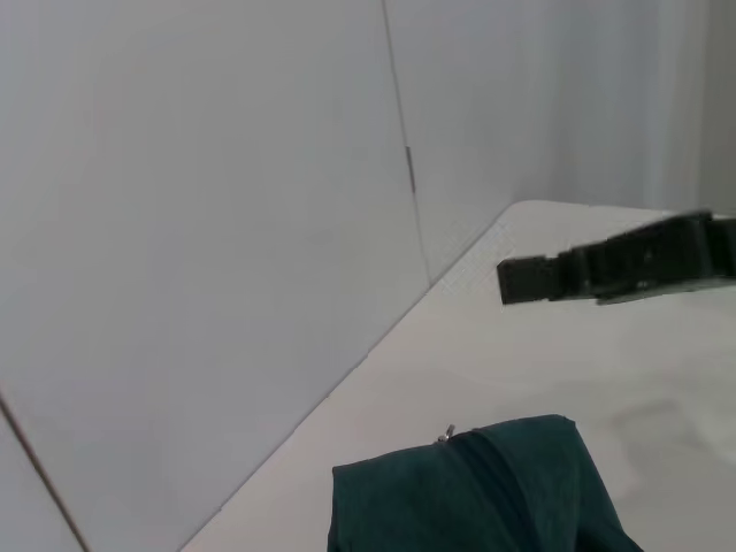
From this vantage point, how far off is the surface at (551, 251)?
1) 27.9 inches
2) 51.4 inches
1)
I need the actual distance from the surface at (231, 504) to the surface at (644, 520), not the on-screen one.
1) 5.0 inches
2) 49.5 inches
3) 10.7 inches
4) 23.0 inches
3)
If you stretched a string from the surface at (90, 437) straight to the surface at (551, 251), how long would it be?
1) 10.1 inches
2) 35.3 inches
3) 5.4 inches
4) 18.9 inches
4)
Depth of the surface at (644, 520) from the viewer?
1) 9.4 inches
2) 16.8 inches
2)
please estimate depth for the surface at (251, 201)
1) 9.3 inches
2) 18.2 inches
3) 4.7 inches
2)
